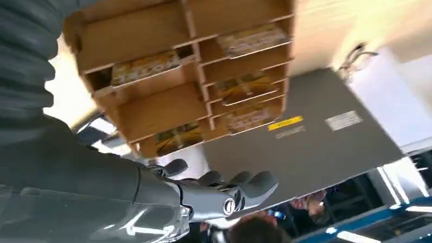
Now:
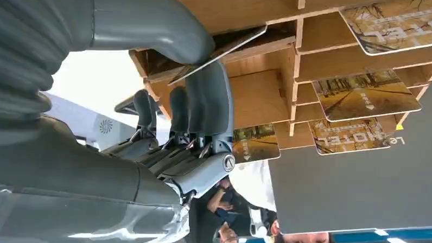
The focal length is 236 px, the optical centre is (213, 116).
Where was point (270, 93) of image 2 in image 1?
[192, 99]
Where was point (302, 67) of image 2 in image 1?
[206, 75]
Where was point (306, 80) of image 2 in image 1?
[210, 82]
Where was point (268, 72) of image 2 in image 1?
[188, 85]
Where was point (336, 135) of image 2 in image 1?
[240, 121]
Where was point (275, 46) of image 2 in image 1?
[183, 62]
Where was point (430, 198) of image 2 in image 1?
[326, 165]
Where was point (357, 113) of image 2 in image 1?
[241, 98]
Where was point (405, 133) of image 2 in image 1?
[303, 123]
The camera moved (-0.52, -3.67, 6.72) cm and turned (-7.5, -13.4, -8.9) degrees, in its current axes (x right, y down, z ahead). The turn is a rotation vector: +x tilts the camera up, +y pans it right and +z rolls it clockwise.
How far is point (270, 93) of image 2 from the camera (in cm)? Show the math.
Match in image 1: (192, 99)
Lens distortion: small
Corrected for the turn = (192, 99) rotated by (7.5, 13.4, 8.9) degrees = (253, 68)
Parallax in y = 68 - 93 = -25 px
Pixels from centre = 68 - 116 = -48 px
Depth = (focal length * move down - pixels from centre * move ahead) / parallax = (236 * (-3.67) - (-48) * 6.72) / (-25) = (-866.12 - (-322.56)) / (-25) = -543.56 / (-25) = 21.7 cm
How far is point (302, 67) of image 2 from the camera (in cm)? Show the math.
Match in image 1: (206, 75)
Lens distortion: small
Corrected for the turn = (206, 75) rotated by (7.5, 13.4, 8.9) degrees = (272, 45)
Parallax in x = 272 - 302 = -30 px
Pixels from centre = 272 - 213 = 59 px
Depth = (focal length * move right - pixels from centre * move ahead) / parallax = (236 * (-0.52) - 59 * 6.72) / (-30) = (-122.72 - 396.48) / (-30) = -519.2 / (-30) = 17.3 cm
